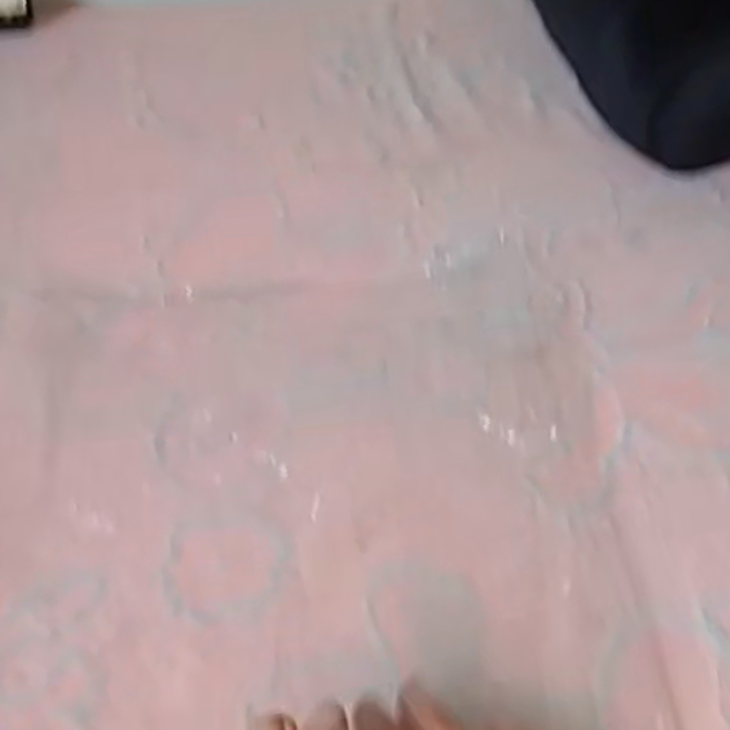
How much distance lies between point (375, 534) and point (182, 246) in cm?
25.3

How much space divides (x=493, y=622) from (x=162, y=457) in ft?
0.57

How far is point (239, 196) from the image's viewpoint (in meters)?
0.64

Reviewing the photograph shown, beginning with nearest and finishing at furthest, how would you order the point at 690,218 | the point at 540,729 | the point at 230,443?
1. the point at 540,729
2. the point at 230,443
3. the point at 690,218

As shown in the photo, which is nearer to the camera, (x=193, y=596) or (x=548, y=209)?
(x=193, y=596)

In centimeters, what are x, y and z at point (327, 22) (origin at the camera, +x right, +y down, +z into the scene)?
(-3.2, -29.7, 82.6)

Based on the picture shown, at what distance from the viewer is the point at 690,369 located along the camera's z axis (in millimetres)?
517

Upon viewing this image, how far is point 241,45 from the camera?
78.8cm

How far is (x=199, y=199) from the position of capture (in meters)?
0.64

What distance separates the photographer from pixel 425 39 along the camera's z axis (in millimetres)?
810

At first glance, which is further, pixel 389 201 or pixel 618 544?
pixel 389 201

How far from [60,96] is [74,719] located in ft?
1.66

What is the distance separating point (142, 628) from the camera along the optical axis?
0.41m

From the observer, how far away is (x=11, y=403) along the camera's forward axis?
0.50 m

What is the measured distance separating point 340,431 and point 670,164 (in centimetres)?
33.3

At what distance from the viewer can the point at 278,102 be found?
0.73 metres

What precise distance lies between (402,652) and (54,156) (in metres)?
0.45

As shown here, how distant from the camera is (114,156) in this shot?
0.68 meters

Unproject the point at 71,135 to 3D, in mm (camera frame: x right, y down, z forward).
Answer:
(-210, -165, 694)

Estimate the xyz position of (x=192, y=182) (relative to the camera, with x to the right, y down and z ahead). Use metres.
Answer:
(-0.117, -0.124, 0.653)

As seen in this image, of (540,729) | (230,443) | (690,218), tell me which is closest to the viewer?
(540,729)

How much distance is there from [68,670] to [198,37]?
22.36 inches

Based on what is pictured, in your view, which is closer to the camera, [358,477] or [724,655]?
[724,655]
